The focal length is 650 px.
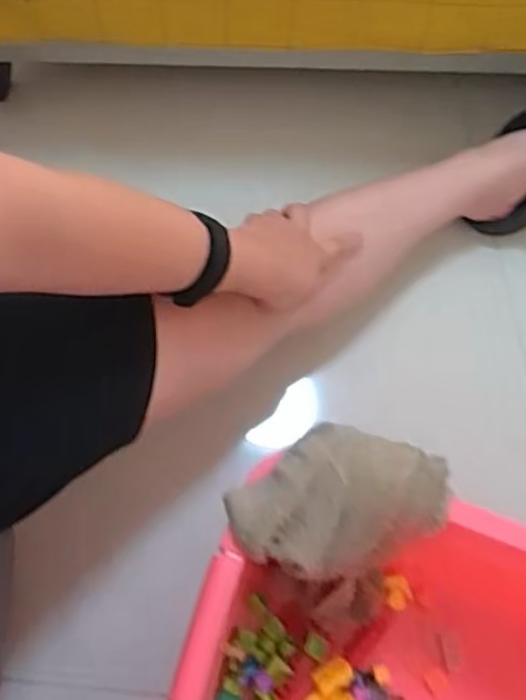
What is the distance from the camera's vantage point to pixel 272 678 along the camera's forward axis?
65.5 cm

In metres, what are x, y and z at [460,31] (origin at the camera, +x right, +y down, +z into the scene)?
(0.235, -0.377, 0.735)

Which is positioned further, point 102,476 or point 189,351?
point 102,476

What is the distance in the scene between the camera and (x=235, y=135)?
973 millimetres

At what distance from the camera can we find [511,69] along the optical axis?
835 millimetres

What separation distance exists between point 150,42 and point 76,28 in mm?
94

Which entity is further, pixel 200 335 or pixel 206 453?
pixel 206 453

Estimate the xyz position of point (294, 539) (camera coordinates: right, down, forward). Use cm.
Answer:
(1.6, 11.9, 50.8)

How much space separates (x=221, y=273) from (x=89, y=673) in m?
0.402

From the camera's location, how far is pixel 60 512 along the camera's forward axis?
770mm

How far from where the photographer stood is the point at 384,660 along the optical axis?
0.688m

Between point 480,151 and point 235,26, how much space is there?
0.327 metres

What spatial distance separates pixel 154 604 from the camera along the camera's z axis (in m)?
0.717

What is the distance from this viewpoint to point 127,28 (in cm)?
71.3

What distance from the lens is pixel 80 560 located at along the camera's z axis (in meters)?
0.748

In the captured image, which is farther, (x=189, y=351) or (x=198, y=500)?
(x=198, y=500)

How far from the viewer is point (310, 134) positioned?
3.167 ft

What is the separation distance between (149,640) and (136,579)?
5.7 cm

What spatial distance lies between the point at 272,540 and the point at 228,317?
171mm

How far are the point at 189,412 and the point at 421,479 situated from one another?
0.340 meters

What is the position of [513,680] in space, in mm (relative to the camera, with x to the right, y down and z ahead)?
(205, 264, 700)
